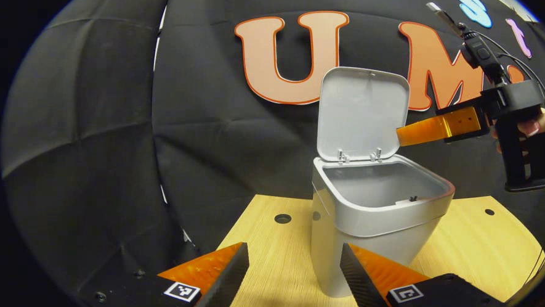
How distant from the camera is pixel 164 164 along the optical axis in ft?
2.208

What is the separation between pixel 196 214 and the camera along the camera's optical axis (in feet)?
2.531

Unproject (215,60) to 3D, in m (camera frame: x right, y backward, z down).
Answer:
(-0.191, -0.552, -0.338)

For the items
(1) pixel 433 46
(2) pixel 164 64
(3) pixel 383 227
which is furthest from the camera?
(2) pixel 164 64

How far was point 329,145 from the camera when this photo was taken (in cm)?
38.2

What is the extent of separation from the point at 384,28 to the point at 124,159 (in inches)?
34.76

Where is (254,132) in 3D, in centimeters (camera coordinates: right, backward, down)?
(-6.1, -63.8, -7.6)

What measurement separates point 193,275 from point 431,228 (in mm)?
354

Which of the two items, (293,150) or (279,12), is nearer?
(279,12)

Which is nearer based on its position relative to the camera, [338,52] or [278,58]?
[338,52]

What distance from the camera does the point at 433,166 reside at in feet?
1.721

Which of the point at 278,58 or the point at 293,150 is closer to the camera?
the point at 278,58

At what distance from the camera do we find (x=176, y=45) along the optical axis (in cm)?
51.5

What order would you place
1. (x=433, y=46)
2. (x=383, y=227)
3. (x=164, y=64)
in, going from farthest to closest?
(x=164, y=64) → (x=433, y=46) → (x=383, y=227)

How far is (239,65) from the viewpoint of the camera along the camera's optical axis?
0.555 meters

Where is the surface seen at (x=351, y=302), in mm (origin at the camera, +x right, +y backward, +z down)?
(160, -286, 372)

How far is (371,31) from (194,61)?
54.5 centimetres

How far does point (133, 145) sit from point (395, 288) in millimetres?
705

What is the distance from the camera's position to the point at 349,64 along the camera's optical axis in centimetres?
46.3

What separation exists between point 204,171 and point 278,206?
0.321m

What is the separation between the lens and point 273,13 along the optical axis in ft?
1.486

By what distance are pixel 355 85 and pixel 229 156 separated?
0.501 metres

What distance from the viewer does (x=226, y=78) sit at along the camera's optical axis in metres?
0.576
